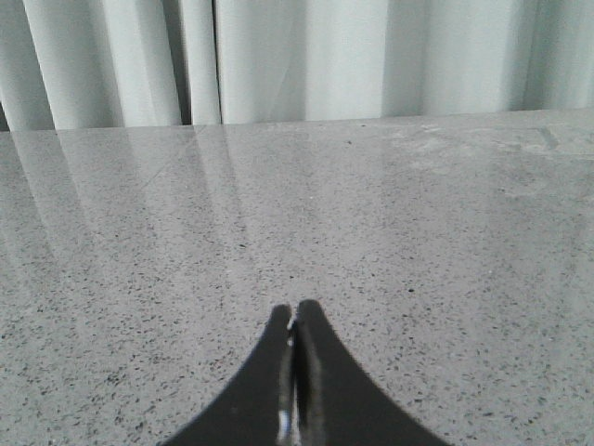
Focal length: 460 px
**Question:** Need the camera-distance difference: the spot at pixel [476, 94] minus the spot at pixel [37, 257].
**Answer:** 292mm

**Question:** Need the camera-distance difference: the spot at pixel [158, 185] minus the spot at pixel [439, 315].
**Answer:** 209mm

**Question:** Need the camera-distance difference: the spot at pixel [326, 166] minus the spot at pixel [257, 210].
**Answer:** 89mm

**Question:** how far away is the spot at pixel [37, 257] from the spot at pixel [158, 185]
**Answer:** 146mm

